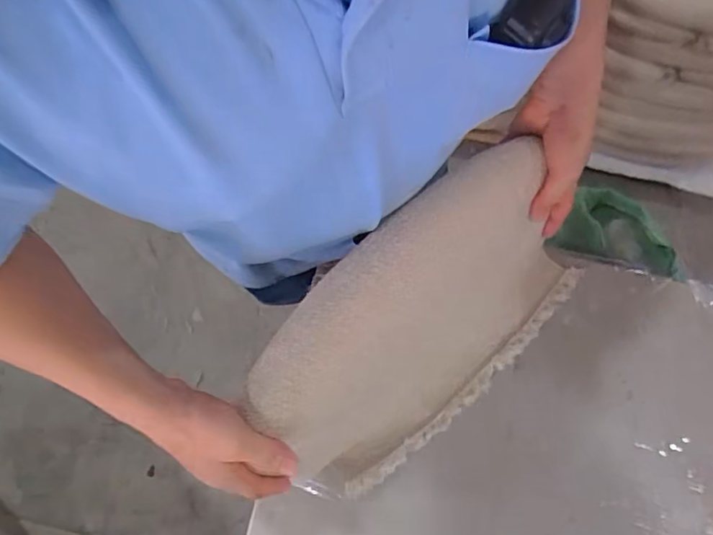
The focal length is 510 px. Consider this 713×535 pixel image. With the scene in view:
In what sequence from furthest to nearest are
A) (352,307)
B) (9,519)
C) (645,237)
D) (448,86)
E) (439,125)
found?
(9,519) > (645,237) > (352,307) > (439,125) > (448,86)

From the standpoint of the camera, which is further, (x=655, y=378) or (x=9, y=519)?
(x=9, y=519)

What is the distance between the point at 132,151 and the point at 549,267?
0.548 metres

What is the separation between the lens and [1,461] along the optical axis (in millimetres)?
1281

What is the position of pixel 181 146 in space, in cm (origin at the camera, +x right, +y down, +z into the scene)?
(-8.7, -6.0, 25.6)

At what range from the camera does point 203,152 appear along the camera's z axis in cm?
26.1

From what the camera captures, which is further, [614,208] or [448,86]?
[614,208]

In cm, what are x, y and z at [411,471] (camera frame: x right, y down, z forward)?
(6.7, 24.9, 62.7)

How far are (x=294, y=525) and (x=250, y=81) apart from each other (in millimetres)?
529

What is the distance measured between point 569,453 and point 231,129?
1.840 ft

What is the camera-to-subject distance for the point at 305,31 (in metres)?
0.237

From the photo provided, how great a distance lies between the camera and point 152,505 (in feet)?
4.160

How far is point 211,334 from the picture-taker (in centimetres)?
141.7

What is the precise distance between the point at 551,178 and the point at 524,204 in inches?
1.43

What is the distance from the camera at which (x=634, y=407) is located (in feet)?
2.047

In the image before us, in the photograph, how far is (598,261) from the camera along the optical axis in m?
0.684

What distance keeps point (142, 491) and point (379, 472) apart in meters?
0.934

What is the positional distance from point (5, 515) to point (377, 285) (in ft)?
4.272

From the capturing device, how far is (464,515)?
613 millimetres

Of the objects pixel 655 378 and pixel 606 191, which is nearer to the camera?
pixel 655 378

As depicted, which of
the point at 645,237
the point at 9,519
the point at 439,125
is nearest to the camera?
the point at 439,125

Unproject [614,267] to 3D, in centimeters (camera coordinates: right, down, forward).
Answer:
(34.1, 0.0, 67.7)

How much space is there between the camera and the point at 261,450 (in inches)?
16.91
